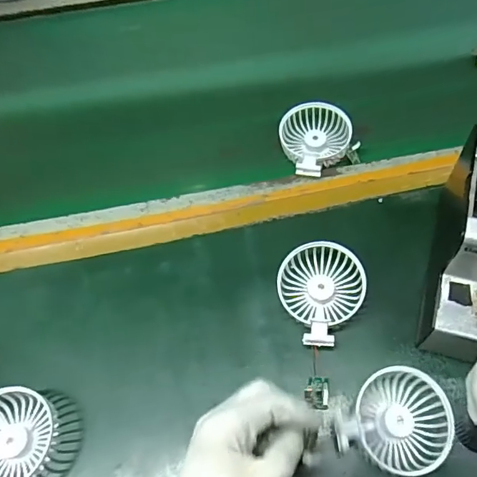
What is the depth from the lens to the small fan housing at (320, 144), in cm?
57.8
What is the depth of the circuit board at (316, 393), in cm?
44.5
